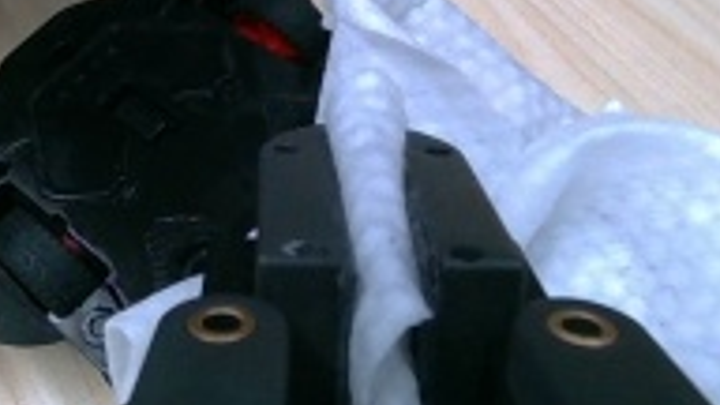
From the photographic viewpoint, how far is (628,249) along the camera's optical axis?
133 mm

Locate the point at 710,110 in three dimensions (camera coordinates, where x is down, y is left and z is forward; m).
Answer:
(-0.019, -0.071, 0.174)

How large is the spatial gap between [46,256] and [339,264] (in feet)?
0.224

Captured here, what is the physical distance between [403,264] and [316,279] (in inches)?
0.59

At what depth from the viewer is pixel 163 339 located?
0.223ft

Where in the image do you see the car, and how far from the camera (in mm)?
(118,118), 122 mm

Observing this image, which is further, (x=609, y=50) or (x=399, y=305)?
(x=609, y=50)

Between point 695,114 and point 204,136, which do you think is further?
point 695,114

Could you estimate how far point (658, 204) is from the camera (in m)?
0.144

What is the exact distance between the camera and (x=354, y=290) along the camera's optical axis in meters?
0.084

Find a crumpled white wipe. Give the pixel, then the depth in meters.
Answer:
(695,230), 0.141 meters

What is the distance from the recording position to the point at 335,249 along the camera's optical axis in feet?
0.256

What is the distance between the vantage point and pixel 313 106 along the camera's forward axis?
125 mm

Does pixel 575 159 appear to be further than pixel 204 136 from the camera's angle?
Yes

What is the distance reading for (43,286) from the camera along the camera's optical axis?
124 millimetres

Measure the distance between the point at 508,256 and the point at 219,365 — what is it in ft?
0.095

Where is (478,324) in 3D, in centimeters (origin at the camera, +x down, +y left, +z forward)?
(1.1, -1.1, 7.8)

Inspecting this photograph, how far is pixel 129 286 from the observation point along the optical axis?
104 mm

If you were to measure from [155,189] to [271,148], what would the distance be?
2.2 centimetres
